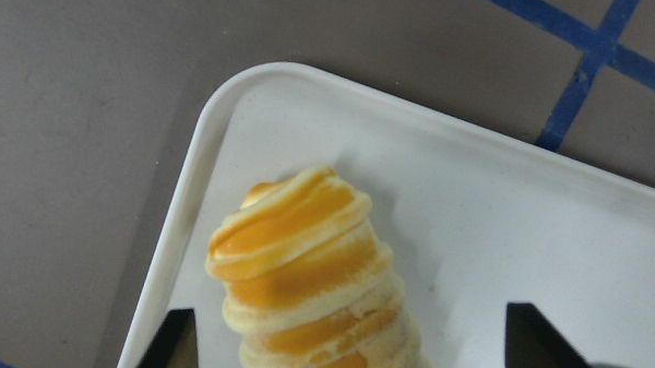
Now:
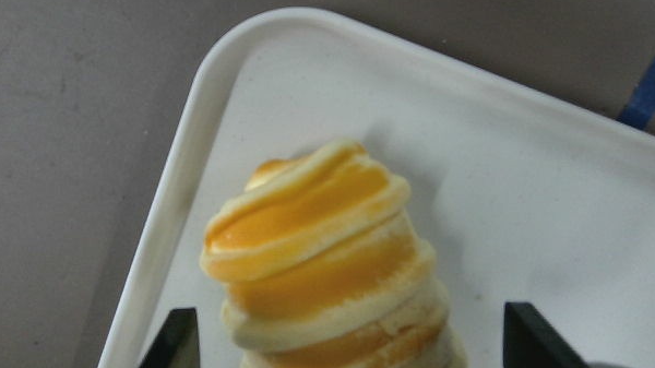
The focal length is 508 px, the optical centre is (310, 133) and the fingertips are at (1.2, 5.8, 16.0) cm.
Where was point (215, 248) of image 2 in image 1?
[218, 255]
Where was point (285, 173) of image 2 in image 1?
[272, 193]
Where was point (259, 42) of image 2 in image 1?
[248, 88]
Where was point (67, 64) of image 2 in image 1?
[91, 109]
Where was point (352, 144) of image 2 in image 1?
[325, 169]
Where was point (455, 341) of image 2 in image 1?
[411, 322]
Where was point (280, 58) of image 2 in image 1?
[265, 101]
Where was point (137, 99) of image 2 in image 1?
[149, 136]
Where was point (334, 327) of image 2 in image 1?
[312, 313]
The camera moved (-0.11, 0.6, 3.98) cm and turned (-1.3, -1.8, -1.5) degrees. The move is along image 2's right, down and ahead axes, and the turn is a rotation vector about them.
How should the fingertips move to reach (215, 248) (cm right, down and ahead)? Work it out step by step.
In image 1: (218, 255)
Lens distortion: small
With the camera's turn undone = (218, 255) rotated by (1.3, 1.8, 1.5) degrees = (232, 240)
Disparity in x = 232 − 215 = 17 px
Pixels from centre = 232 − 310 = -78 px
Depth = (focal length × move right − pixels from centre × move ahead) / disparity = (508 × (-0.11) − (-78) × 3.98) / 17 = (-55.88 − (-310.44)) / 17 = 254.56 / 17 = 15.0 cm
Right of the camera = (x − centre x) × depth / focal length = (215 − 310) × 15.0 / 508 = -2.8 cm
Down from the camera = (y − centre y) × depth / focal length = (248 − 133) × 15.0 / 508 = 3.4 cm
Offset = (right, down, depth) − fingertips = (-2.8, 3.4, 15.0) − (1.2, 5.8, 16.0) = (-4.0, -2.4, -1.0) cm
Would closing now pinch that exact spot? no
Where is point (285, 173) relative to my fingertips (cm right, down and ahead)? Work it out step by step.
In image 1: (272, 193)
Lens distortion: small
With the camera's turn undone = (272, 193) rotated by (1.3, 1.8, 1.5) degrees = (287, 180)
Disparity in y = 180 − 173 = 7 px, too small to triangulate
Estimated depth ≈ 14.2 cm
Right of the camera = (x − centre x) × depth / focal length = (285 − 310) × 14.2 / 508 = -0.7 cm
Down from the camera = (y − centre y) × depth / focal length = (173 − 133) × 14.2 / 508 = 1.1 cm
Offset = (right, down, depth) − fingertips = (-0.7, 1.1, 14.2) − (1.2, 5.8, 16.0) = (-1.9, -4.7, -1.8) cm
Would closing now pinch that exact spot? no
